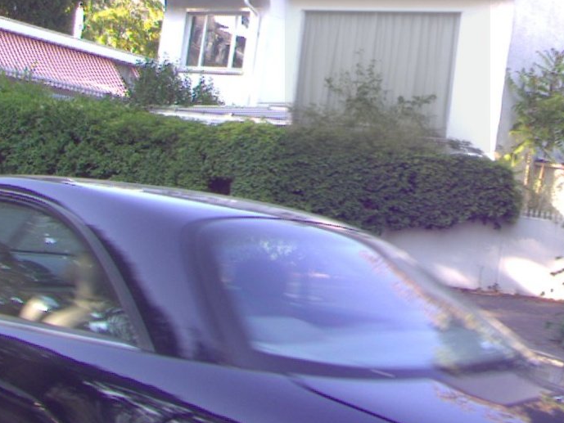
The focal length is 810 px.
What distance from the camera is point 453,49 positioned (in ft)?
59.6

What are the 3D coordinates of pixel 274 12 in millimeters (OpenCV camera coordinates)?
(-128, -4762, 20328)

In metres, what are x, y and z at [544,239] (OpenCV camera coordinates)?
(5.09, 0.53, 15.12)

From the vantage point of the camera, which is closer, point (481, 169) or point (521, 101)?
point (481, 169)

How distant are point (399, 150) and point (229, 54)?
38.0ft

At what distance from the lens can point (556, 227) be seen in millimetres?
15141

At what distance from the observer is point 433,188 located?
14.1 m

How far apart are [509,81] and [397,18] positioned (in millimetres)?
3351

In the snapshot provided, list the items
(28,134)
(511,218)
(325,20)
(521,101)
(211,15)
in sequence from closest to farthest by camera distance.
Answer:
1. (511,218)
2. (521,101)
3. (28,134)
4. (325,20)
5. (211,15)

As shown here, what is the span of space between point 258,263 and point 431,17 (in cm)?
1583

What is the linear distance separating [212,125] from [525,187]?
6.40 metres

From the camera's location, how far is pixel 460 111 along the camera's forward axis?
57.2ft

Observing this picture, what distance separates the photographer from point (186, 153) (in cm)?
1470

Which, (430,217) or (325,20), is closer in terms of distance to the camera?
(430,217)

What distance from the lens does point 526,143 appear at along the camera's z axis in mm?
16504

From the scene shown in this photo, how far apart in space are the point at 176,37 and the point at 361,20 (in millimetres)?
5577

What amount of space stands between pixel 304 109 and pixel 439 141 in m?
4.74

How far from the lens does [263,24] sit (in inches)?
799

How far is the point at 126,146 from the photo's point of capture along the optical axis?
16244 millimetres

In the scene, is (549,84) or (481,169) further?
(549,84)

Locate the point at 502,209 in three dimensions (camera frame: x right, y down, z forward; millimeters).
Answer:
(4046, -37, 14471)

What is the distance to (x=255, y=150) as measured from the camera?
13622 mm

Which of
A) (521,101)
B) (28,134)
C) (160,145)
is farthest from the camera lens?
(28,134)
